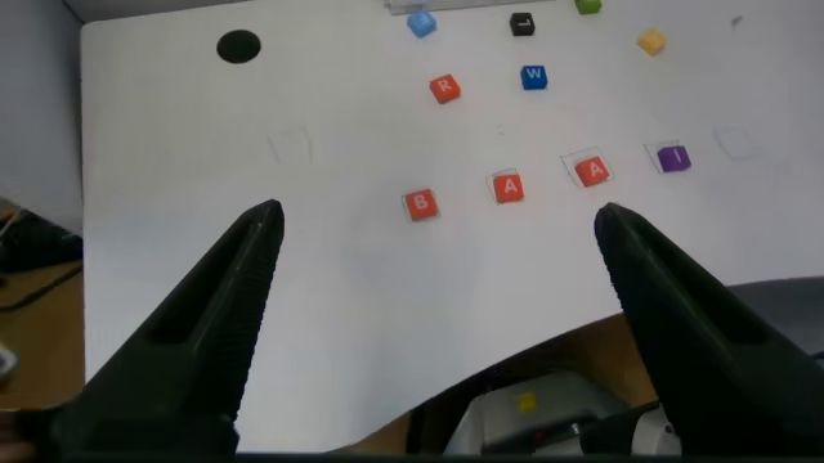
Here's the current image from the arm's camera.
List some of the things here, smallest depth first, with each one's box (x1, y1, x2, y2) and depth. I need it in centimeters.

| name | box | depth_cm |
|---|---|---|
| red letter cube | [406, 189, 438, 221] | 48.5 |
| red letter cube | [493, 174, 524, 203] | 50.2 |
| red letter cube | [576, 157, 609, 186] | 52.0 |
| purple letter cube | [658, 147, 691, 172] | 54.0 |
| red letter cube | [430, 75, 461, 104] | 54.4 |
| blue letter cube | [521, 66, 548, 90] | 56.3 |
| light blue cube | [407, 12, 436, 39] | 58.1 |
| black letter cube | [510, 13, 536, 36] | 59.3 |
| yellow cube | [637, 28, 667, 57] | 60.5 |
| yellow cube | [516, 392, 537, 413] | 87.4 |

